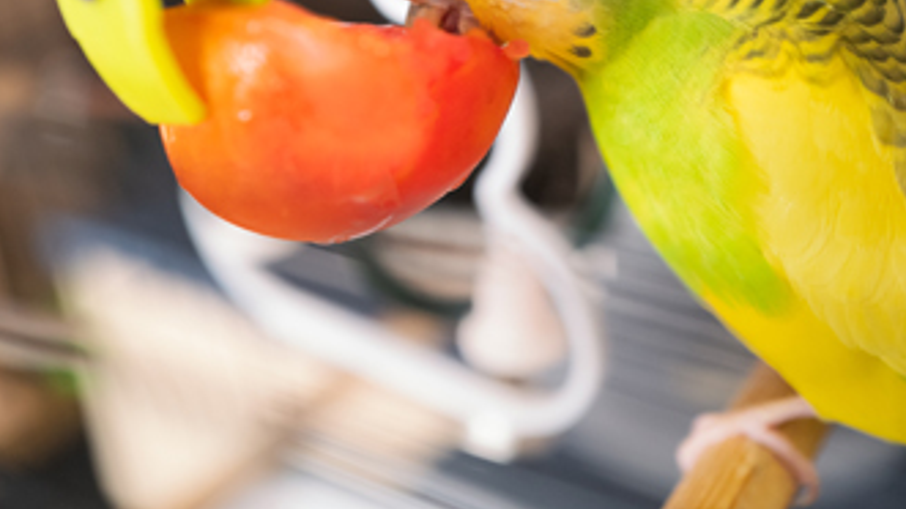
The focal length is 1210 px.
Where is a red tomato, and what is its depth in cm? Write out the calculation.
Pixel: (329, 116)
Edges: (165, 124), (502, 116)
Size in pixels = √((502 - 165)² + (124 - 116)²) = 337 px
True size ≈ 4.7 cm
Distance = focal length · true size / size in pixels = 1210 · 4.7 / 337 = 16.9 cm
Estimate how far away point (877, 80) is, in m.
0.22
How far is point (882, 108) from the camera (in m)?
0.22
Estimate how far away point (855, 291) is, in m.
0.22
